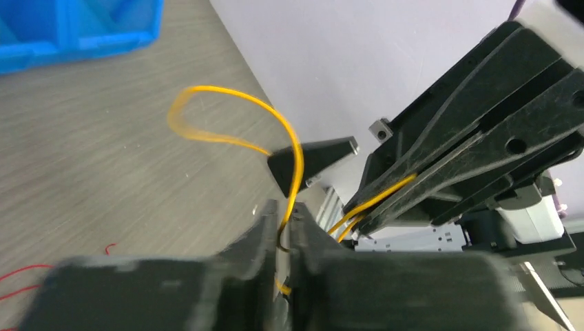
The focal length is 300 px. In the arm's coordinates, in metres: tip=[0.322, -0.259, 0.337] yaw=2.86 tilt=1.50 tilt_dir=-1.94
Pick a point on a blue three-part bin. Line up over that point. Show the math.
Blue three-part bin: at (55, 31)
Where the gripper would land: (57, 289)
Error right in the image ~ -0.122 m
Error up in the image ~ 0.253 m
Image right, in the arm's axes = (cos(yaw), sin(yaw)) = (cos(2.86), sin(2.86)) = (-0.961, 0.278)
Image up, in the arm's axes = (-sin(yaw), cos(yaw)) = (-0.278, -0.961)
Move = error right * image right + error up * image up = -0.122 * (-0.961, 0.278) + 0.253 * (-0.278, -0.961) = (0.047, -0.277) m
Goal = tip + move = (0.322, -0.259) + (0.047, -0.277) = (0.369, -0.536) m
Distance to move = sqrt(0.047**2 + (-0.277)**2) = 0.281 m
Lined up already (within 0.02 m)? 0.281 >= 0.02, so no
